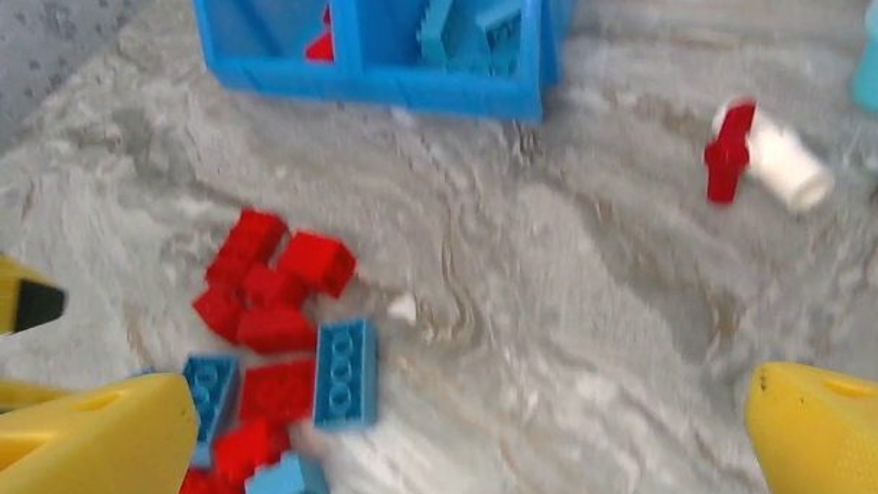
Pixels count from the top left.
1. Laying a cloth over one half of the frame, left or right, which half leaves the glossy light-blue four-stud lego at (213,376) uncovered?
Right
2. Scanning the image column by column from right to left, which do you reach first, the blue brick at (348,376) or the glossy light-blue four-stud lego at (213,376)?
The blue brick
